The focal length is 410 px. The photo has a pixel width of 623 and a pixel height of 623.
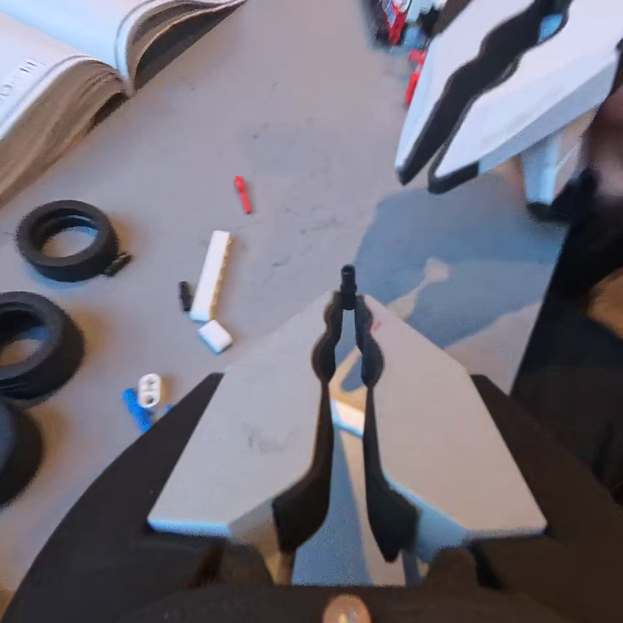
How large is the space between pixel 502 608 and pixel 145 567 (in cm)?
4.9

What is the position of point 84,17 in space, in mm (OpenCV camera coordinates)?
(-133, -175, 275)

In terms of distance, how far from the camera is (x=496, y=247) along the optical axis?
9.93 inches

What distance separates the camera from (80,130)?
0.267 meters

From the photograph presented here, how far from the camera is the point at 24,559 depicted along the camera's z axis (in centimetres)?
16.2

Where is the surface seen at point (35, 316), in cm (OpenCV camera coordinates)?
(-12.2, 0.4, 19.9)

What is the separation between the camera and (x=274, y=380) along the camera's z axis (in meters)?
0.094

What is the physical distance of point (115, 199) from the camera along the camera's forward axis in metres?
0.250

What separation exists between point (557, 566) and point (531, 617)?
12 mm

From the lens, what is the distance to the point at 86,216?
22.9cm

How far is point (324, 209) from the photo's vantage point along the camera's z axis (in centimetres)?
25.8

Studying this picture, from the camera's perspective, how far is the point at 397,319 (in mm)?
114

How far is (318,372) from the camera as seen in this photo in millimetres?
98

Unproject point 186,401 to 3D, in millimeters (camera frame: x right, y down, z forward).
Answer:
(-26, 20, 90)
